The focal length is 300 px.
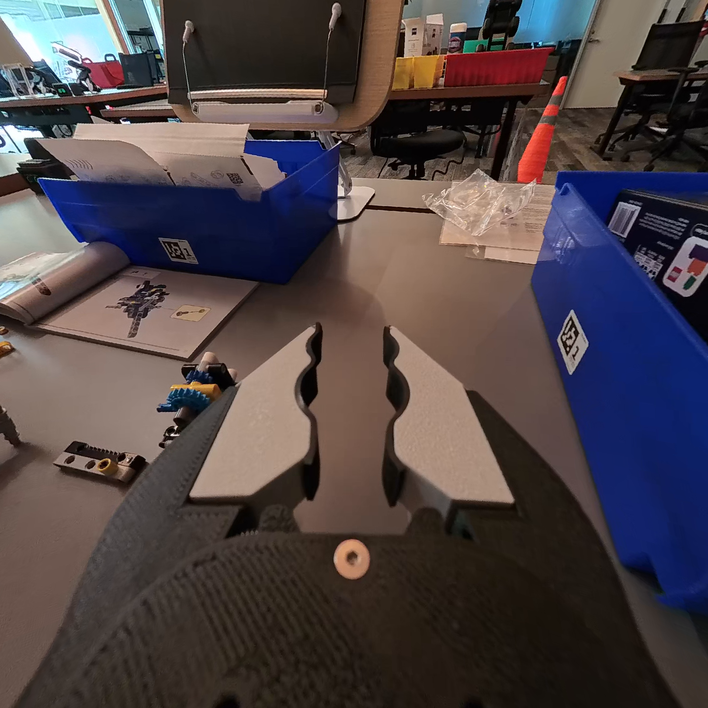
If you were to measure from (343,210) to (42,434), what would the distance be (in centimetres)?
45.6

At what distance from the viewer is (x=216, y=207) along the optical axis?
284mm

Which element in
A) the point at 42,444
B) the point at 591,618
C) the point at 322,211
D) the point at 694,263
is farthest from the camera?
the point at 322,211

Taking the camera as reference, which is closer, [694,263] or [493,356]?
[694,263]

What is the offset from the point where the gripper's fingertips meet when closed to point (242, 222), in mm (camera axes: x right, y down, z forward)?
(-108, -114, 136)

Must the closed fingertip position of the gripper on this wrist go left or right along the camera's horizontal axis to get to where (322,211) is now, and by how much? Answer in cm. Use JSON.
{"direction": "left", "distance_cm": 4.2}

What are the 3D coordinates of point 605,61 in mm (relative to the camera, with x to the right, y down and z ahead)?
(4014, -4673, 4738)

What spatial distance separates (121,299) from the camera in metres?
0.325

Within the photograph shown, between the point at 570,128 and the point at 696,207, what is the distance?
5.930 metres

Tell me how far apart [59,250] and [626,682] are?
63.8 centimetres

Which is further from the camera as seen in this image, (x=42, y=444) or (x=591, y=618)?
(x=42, y=444)

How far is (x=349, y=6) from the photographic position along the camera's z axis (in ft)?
1.047

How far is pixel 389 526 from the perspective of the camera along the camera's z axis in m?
0.161

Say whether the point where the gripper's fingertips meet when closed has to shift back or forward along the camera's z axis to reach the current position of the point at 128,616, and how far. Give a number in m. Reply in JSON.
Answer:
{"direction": "back", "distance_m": 0.109}

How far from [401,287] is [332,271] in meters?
0.087

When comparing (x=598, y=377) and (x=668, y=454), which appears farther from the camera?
(x=598, y=377)

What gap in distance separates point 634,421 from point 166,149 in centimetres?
38.9

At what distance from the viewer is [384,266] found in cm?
35.9

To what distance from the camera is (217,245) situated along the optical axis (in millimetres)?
324

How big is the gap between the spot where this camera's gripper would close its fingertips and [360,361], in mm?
99

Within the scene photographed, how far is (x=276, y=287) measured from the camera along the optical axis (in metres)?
0.337

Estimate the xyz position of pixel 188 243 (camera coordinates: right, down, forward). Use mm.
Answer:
(-186, -124, 333)

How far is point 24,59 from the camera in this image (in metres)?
1.792

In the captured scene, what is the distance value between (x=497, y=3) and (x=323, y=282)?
6.584ft

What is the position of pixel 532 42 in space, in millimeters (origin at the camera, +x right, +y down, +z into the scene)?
(2887, -5027, 4800)

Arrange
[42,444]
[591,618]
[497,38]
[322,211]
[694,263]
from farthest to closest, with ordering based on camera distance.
1. [497,38]
2. [322,211]
3. [42,444]
4. [694,263]
5. [591,618]

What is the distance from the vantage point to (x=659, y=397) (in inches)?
4.89
